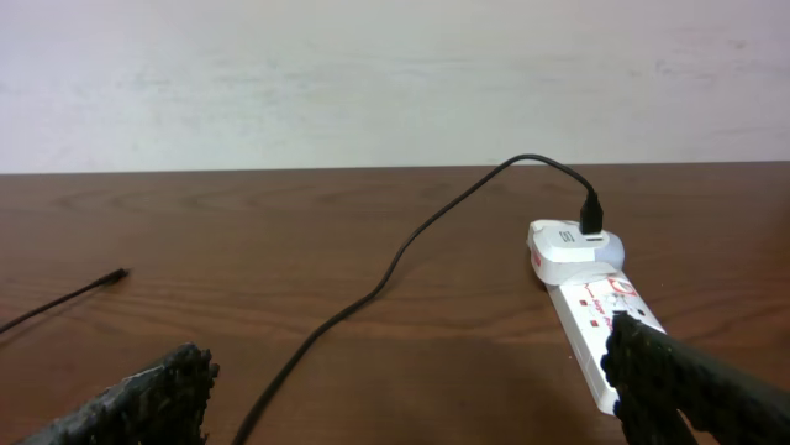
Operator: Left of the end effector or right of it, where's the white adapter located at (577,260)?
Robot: My answer: right.
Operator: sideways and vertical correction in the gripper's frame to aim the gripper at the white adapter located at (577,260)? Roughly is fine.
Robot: You'd move 14 centimetres right and 9 centimetres down.
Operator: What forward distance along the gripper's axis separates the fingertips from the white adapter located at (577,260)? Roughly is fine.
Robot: 20 centimetres along the approach axis.
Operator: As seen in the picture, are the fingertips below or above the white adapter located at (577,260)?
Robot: The fingertips appear below the white adapter located at (577,260) in the picture.
